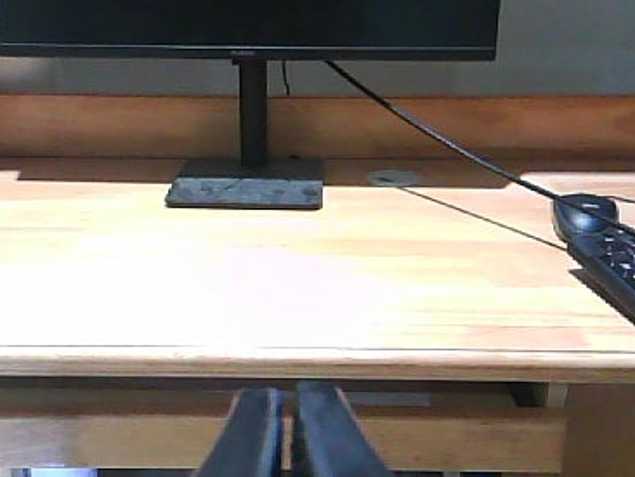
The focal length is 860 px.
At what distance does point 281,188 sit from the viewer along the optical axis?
976 mm

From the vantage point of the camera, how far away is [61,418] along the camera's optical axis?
26.09 inches

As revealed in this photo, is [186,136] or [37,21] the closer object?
[37,21]

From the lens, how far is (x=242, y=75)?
1.018 metres

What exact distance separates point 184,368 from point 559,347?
0.932ft

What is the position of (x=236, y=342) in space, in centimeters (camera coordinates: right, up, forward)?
(-6.0, -8.0, 65.2)

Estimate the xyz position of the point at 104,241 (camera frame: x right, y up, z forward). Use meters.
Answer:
(-0.205, -0.004, 0.832)

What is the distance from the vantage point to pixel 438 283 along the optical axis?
29.98 inches

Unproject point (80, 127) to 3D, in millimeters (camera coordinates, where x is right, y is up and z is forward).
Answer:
(-300, 141, 1088)

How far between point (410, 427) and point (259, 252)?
0.747ft

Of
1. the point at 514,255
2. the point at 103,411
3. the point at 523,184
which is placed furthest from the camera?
the point at 523,184

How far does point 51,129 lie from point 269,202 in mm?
339

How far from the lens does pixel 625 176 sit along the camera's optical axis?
3.475 ft

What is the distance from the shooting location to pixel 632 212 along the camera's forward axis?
937 mm

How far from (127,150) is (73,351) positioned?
20.07 inches

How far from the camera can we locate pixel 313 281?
2.487ft

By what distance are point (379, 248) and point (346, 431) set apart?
2.406 feet

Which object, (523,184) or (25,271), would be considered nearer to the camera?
(25,271)

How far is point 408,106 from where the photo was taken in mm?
1101

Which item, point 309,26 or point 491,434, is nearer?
point 491,434

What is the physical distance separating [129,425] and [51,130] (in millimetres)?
543

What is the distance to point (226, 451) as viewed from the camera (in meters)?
0.097

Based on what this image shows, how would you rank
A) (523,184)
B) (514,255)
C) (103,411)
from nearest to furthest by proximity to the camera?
(103,411)
(514,255)
(523,184)
